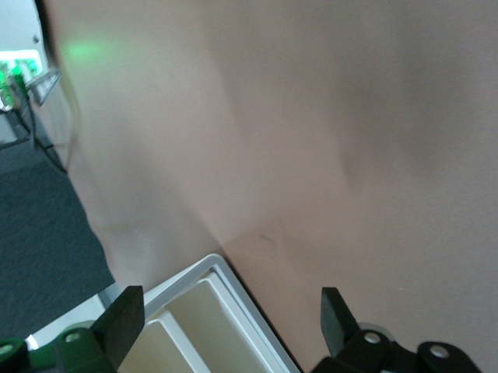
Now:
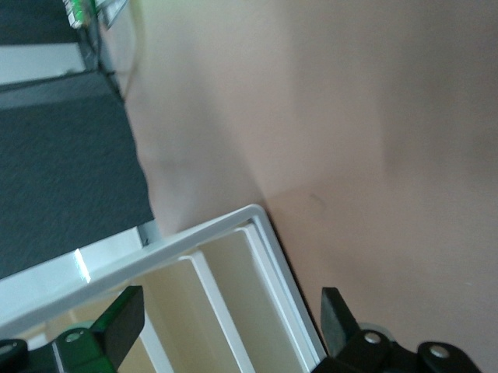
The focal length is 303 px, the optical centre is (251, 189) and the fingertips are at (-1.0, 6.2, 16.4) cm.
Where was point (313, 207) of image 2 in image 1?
[266, 248]
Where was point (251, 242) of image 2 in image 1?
[216, 290]
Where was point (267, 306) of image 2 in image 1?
[244, 352]
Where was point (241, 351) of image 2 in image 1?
out of view
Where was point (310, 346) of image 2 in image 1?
out of view
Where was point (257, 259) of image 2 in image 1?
[226, 307]
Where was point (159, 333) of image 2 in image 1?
out of view
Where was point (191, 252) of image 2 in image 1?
[158, 314]
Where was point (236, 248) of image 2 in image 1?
[202, 300]
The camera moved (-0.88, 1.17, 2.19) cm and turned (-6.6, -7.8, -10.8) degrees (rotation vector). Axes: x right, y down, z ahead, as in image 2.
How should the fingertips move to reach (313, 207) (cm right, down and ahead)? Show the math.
Same point in image 1: (266, 248)
Lens distortion: small
Corrected for the turn = (266, 248) rotated by (6.6, 7.8, 10.8) degrees = (299, 219)
Parallax in x = 299 - 313 = -14 px
Pixels from centre = 299 - 251 = 48 px
Depth = (focal length × move right - pixels from centre × move ahead) / parallax = (303 × (-0.88) - 48 × 2.19) / (-14) = (-266.64 - 105.12) / (-14) = -371.76 / (-14) = 26.6 cm
Right of the camera = (x - centre x) × depth / focal length = (313 - 251) × 26.6 / 303 = 5.4 cm
Down from the camera = (y - centre y) × depth / focal length = (207 - 189) × 26.6 / 303 = 1.6 cm
Offset = (right, down, depth) - fingertips = (5.4, 1.6, 26.6) - (-1.0, 6.2, 16.4) = (6.4, -4.6, 10.2) cm
If I closed now, would that point be between the fingertips? no
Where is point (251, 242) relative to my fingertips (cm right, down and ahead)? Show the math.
Same point in image 1: (216, 290)
Lens distortion: small
Corrected for the turn = (216, 290) rotated by (6.6, 7.8, 10.8) degrees = (243, 248)
Parallax in x = 243 - 251 = -8 px, too small to triangulate
Estimated depth ≈ 32.1 cm
Right of the camera = (x - centre x) × depth / focal length = (251 - 251) × 32.1 / 303 = 0.0 cm
Down from the camera = (y - centre y) × depth / focal length = (242 - 189) × 32.1 / 303 = 5.6 cm
Offset = (right, down, depth) - fingertips = (0.0, 5.6, 32.1) - (-1.0, 6.2, 16.4) = (1.0, -0.6, 15.7) cm
If I closed now, would that point be between the fingertips? no
